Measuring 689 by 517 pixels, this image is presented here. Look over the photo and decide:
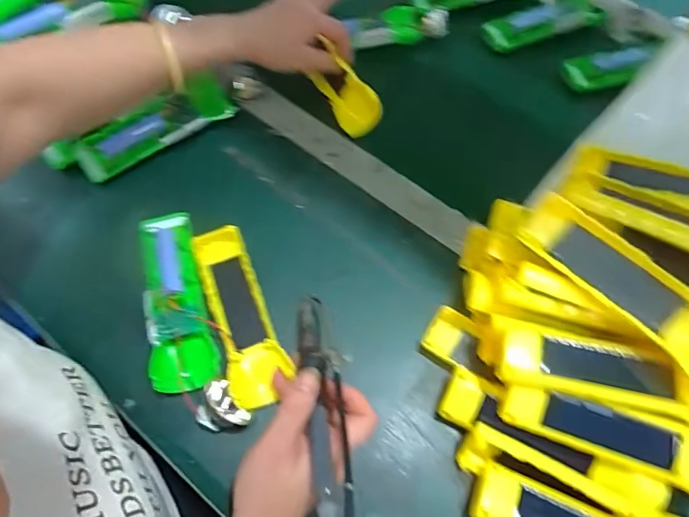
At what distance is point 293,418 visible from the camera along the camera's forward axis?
0.310 meters

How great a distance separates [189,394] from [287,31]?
13.63 inches

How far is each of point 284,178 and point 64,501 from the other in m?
0.337

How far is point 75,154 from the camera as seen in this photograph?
468mm

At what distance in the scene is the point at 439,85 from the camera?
2.121 ft

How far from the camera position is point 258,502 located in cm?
30.2

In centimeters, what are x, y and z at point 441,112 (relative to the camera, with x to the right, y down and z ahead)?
(14.2, -21.3, 67.6)

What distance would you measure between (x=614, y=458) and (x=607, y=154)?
0.258 m

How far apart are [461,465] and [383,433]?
6.6cm

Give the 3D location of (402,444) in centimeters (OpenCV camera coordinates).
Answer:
(4.8, 15.5, 38.6)

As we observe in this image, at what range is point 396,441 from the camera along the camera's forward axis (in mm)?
388

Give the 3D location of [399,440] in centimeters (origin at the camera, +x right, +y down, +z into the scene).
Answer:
(4.6, 15.2, 38.8)

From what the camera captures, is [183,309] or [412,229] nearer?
[183,309]

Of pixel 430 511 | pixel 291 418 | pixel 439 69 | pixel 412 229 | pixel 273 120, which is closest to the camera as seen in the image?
pixel 291 418

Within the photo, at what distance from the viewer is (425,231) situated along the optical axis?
46.5 centimetres

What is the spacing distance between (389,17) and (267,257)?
35.9 centimetres

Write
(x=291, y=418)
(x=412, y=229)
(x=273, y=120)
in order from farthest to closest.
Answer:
(x=273, y=120), (x=412, y=229), (x=291, y=418)

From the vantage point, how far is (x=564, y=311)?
34.8 cm

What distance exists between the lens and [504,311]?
370mm

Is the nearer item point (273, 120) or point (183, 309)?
point (183, 309)

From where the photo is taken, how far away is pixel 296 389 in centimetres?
31.6

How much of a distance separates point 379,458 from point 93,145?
406 mm

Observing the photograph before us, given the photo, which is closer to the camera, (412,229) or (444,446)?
(444,446)
